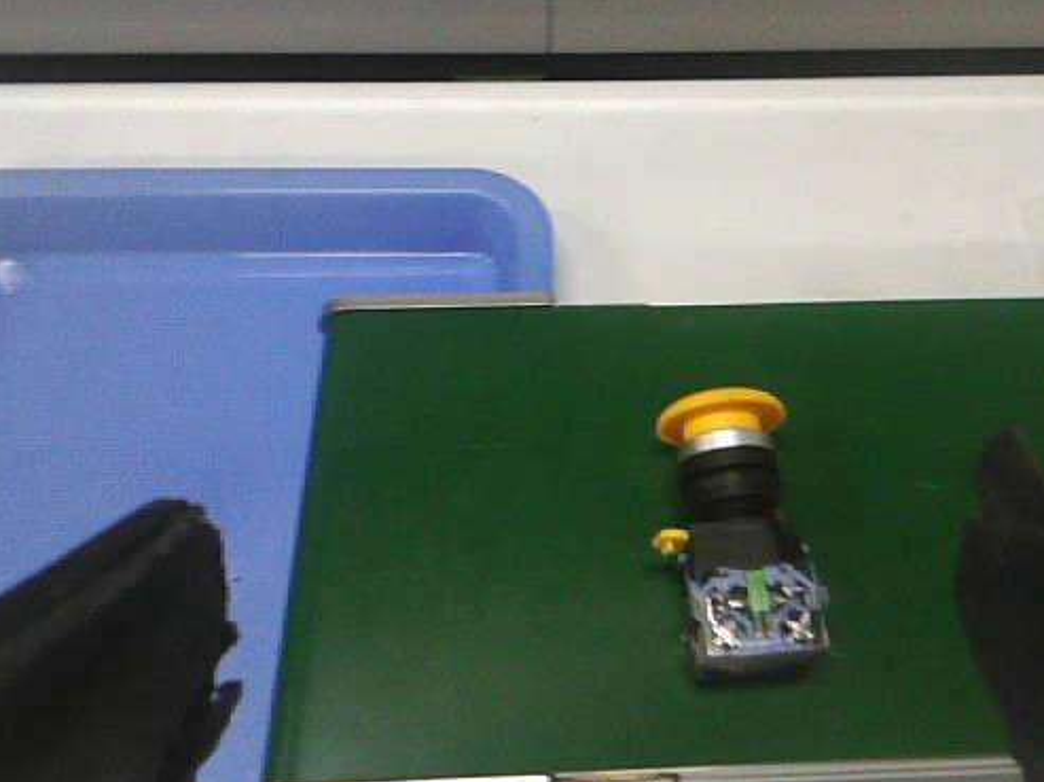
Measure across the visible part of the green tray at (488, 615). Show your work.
True size: about 14.8 cm
Edges: (760, 305), (764, 779)
Size in the image = sqrt((764 - 760)^2 + (779 - 305)^2) = 474 px
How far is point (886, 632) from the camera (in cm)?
29.5
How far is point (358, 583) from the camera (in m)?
0.30
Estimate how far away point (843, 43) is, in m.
0.48
